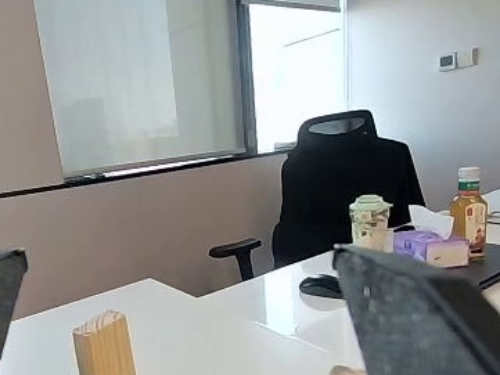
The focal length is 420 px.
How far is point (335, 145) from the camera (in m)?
1.632
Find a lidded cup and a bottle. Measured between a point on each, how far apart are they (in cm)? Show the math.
Lidded cup: pixel (371, 220), depth ≈ 98.6 cm
Bottle: pixel (468, 208), depth ≈ 88.9 cm
Difference in the image plane ≈ 16.3 cm
Depth difference = 98.6 − 88.9 = 9.7 cm
Total distance = √(difference in the image plane² + depth difference²) = √(16.3² + 9.7²) = 19.0 cm
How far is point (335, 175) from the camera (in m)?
1.637
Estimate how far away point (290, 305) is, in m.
0.823
